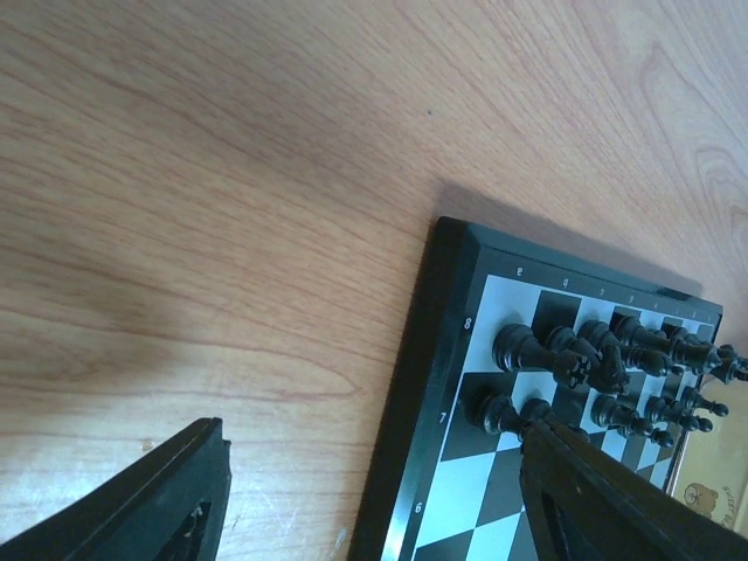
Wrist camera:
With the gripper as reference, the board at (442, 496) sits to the right.
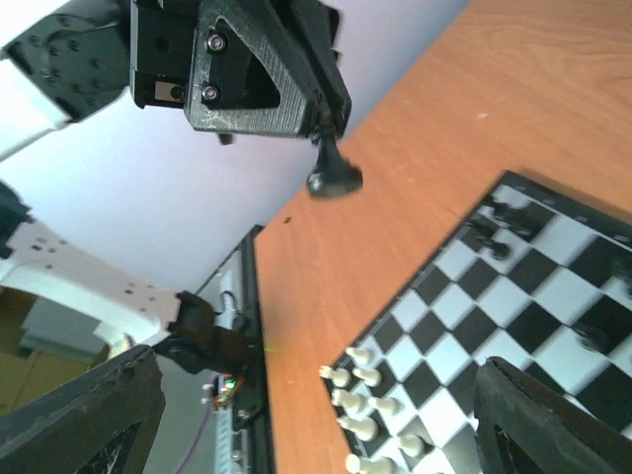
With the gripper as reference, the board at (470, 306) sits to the right.
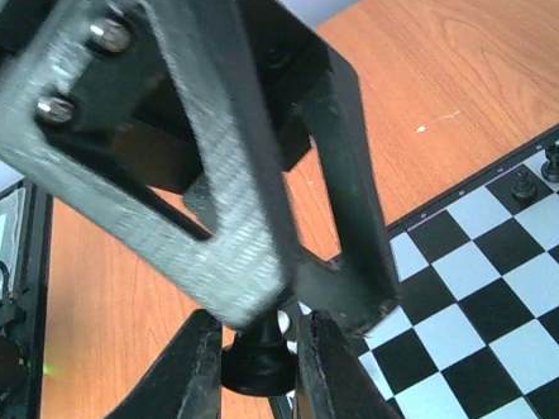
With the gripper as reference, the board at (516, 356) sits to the right.
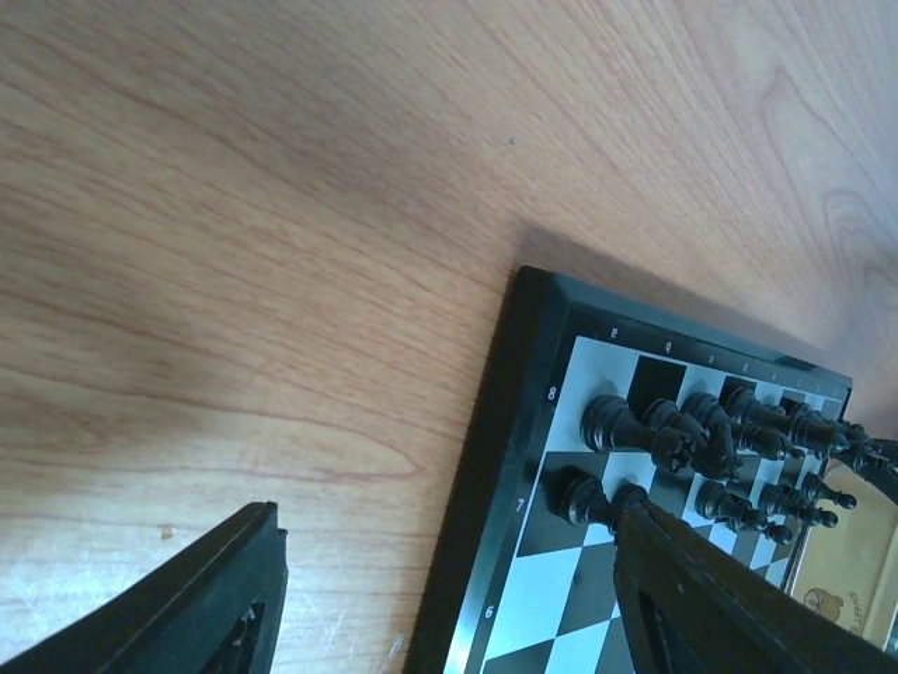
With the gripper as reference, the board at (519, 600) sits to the right.
